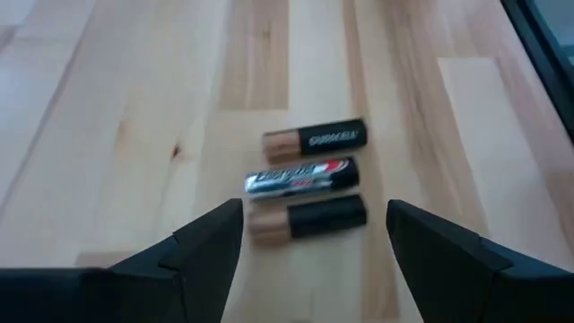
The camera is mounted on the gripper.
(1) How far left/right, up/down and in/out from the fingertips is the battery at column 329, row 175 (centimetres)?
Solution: Right: 0.7 cm, up: 0.8 cm and forward: 2.1 cm
